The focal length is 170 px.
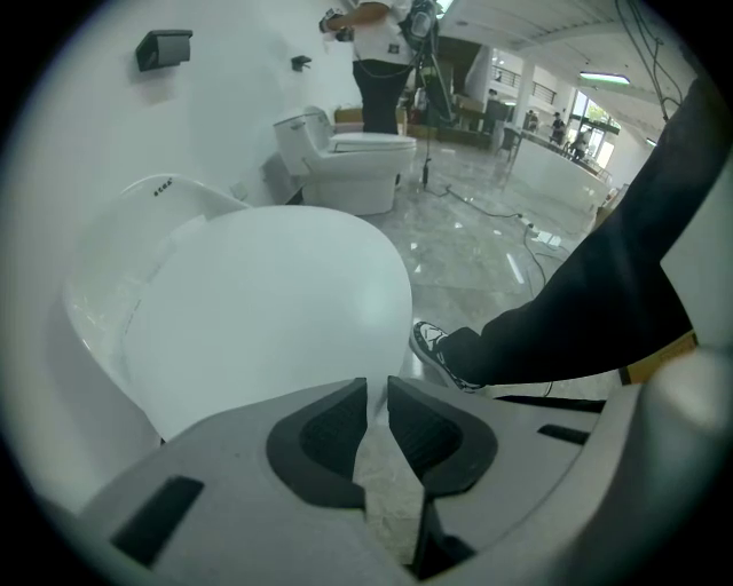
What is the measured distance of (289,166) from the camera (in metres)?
0.744

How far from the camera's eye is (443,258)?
0.816 meters

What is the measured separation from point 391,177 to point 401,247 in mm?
446

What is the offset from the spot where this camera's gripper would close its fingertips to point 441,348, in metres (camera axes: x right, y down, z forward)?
(0.182, 0.098, 0.340)

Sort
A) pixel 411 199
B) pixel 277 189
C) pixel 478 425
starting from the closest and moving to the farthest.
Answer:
pixel 478 425 → pixel 277 189 → pixel 411 199

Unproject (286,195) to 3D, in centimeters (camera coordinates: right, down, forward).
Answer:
(-59.7, -68.9, 103.5)

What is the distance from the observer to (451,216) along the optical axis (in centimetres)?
104.1

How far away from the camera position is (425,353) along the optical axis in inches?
19.56

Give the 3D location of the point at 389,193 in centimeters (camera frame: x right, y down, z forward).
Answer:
(10.8, -63.2, 100.0)

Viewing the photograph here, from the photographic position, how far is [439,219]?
102.1 centimetres

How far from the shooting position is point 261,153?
0.713m

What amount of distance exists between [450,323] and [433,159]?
2.397 meters

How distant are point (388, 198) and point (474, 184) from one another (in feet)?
3.664

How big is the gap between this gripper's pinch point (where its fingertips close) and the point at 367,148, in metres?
0.957

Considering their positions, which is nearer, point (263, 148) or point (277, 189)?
point (263, 148)

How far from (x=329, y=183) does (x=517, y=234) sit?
1246 mm

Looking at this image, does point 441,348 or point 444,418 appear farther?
point 441,348

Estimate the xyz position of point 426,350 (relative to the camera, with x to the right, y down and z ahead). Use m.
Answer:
(0.161, 0.171, 0.494)

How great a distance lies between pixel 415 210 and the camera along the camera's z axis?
3.578ft

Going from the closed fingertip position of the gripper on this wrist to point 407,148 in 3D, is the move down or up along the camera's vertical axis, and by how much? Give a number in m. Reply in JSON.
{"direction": "up", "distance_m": 0.793}

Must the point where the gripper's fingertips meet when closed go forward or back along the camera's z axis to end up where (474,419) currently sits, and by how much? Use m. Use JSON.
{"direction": "back", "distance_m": 0.055}

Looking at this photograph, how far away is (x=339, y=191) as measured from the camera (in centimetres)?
91.9

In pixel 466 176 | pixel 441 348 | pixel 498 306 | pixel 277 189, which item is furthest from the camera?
pixel 466 176

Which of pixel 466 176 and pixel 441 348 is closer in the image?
pixel 441 348

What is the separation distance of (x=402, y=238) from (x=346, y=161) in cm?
49.9

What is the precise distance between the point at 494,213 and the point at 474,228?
0.361m

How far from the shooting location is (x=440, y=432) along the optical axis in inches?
2.47
